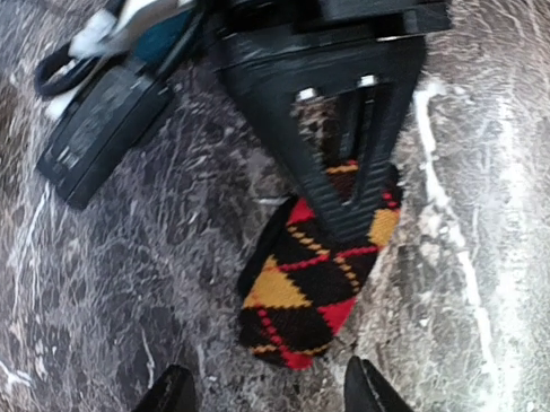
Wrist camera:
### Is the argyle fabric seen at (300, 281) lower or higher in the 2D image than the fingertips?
Higher.

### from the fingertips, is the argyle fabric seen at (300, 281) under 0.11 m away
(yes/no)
Yes.

